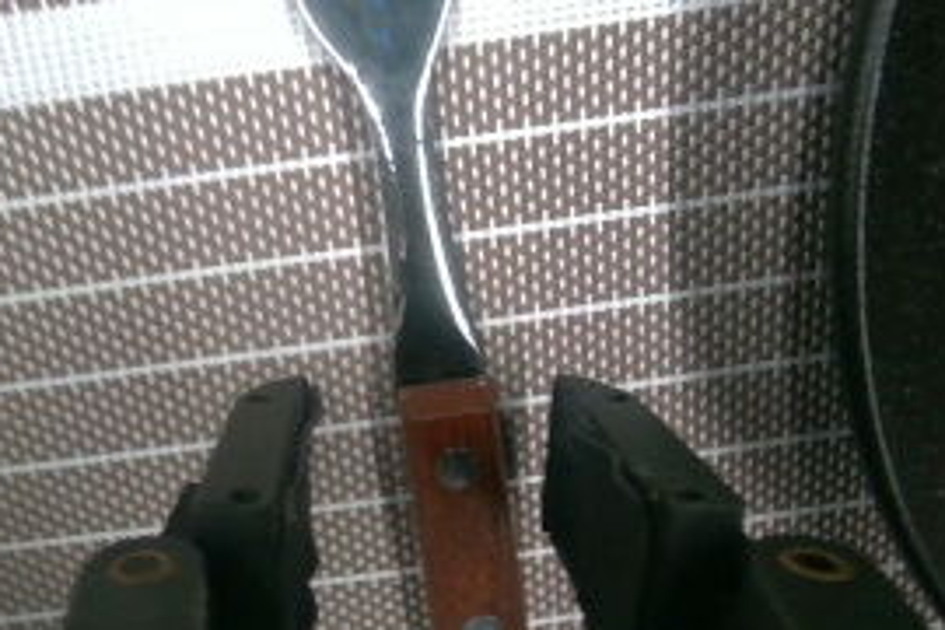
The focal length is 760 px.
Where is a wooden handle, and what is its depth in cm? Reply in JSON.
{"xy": [449, 411], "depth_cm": 10.4}
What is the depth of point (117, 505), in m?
0.118
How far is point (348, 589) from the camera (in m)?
0.123
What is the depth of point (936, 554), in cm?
10.2
